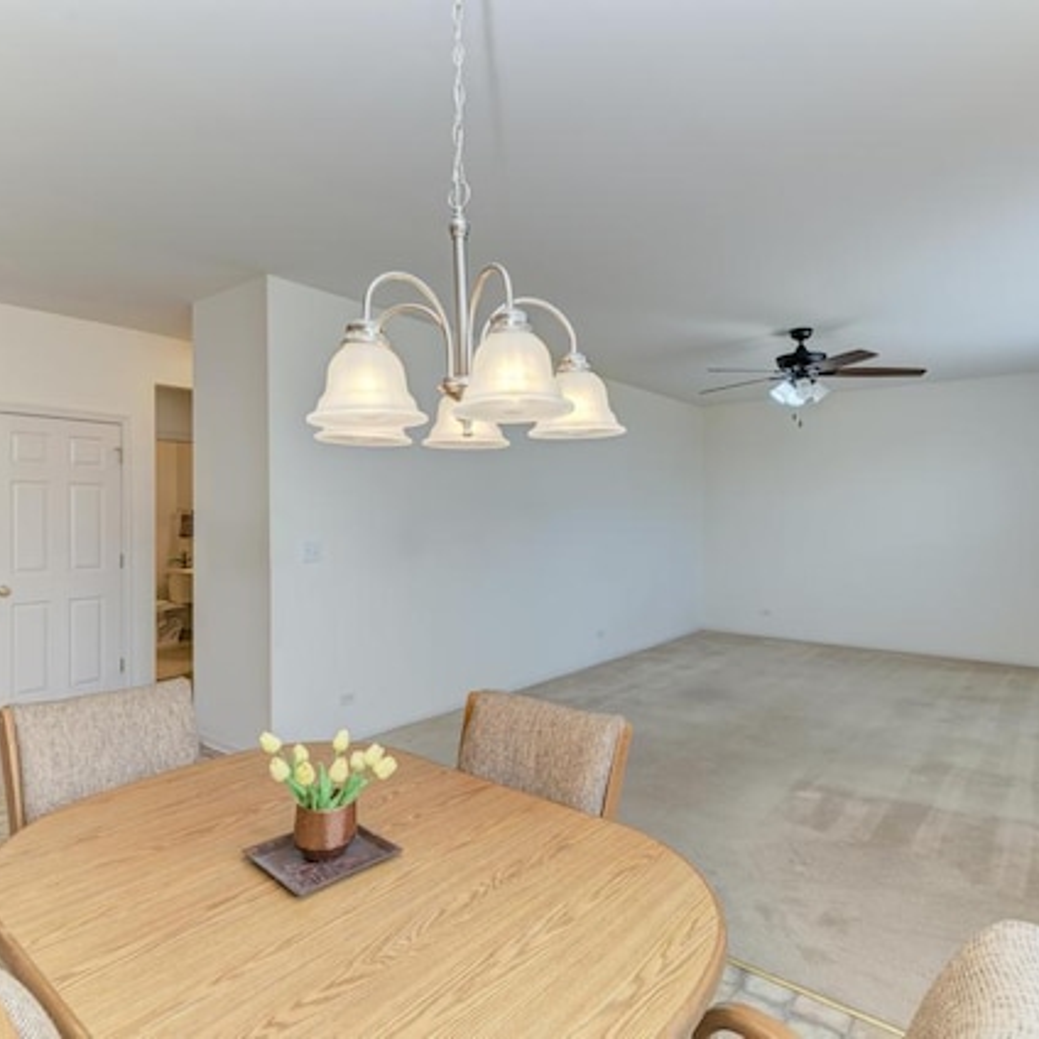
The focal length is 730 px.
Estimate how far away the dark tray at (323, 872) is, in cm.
139.5
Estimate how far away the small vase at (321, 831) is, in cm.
138.6
